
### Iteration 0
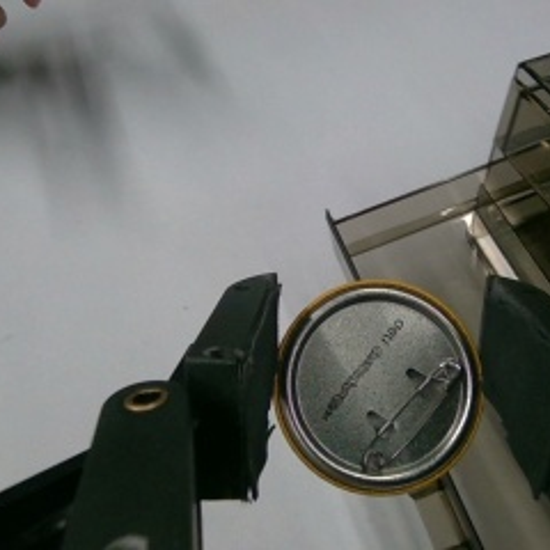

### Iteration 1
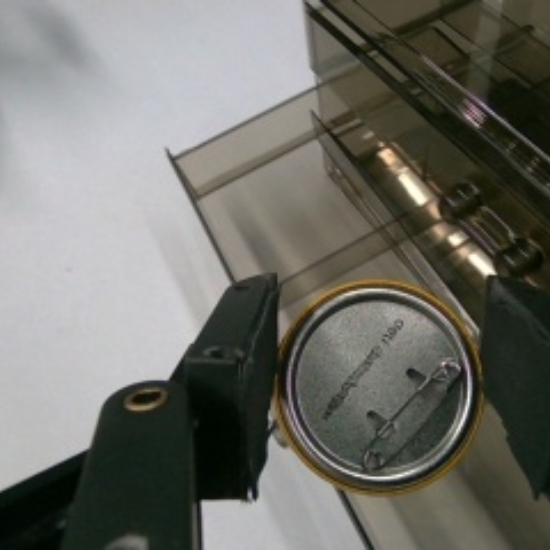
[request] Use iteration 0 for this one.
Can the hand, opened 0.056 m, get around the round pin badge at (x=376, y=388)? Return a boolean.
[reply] True
